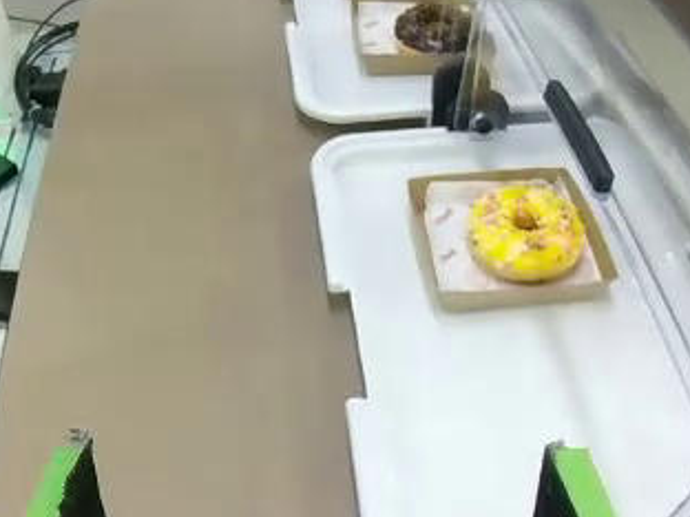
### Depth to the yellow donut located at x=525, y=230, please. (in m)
Maybe 0.646 m.

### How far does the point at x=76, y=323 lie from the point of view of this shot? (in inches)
Close to 23.7 in.

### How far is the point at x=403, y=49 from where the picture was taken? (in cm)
Close to 82.5 cm.

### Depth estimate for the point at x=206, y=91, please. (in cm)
About 81.3 cm.

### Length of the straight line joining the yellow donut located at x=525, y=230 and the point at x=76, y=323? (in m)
They're about 0.367 m apart.

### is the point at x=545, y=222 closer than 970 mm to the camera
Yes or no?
Yes.

